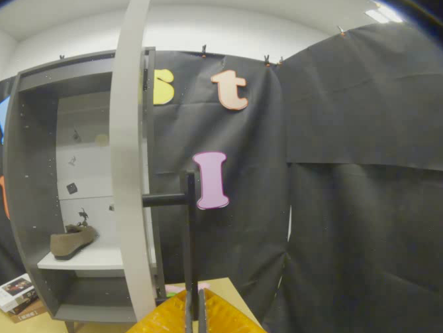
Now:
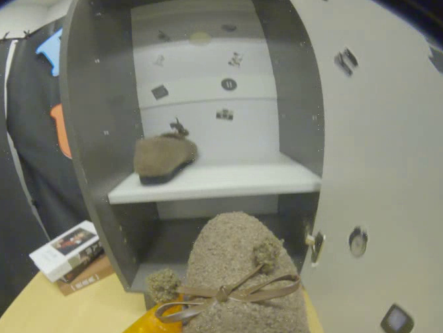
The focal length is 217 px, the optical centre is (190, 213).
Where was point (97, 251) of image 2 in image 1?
[34, 295]
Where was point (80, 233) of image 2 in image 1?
[22, 282]
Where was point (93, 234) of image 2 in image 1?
[31, 283]
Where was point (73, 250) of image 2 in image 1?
[18, 293]
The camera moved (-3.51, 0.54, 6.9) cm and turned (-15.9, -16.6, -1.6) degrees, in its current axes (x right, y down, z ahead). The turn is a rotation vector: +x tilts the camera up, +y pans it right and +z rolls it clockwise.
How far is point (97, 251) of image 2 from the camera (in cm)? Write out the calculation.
In image 1: (34, 295)
Lens distortion: too large to triangulate
Depth ≈ 24.8 cm
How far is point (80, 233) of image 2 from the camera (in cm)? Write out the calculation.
In image 1: (22, 282)
Lens distortion: too large to triangulate
Depth ≈ 25.3 cm
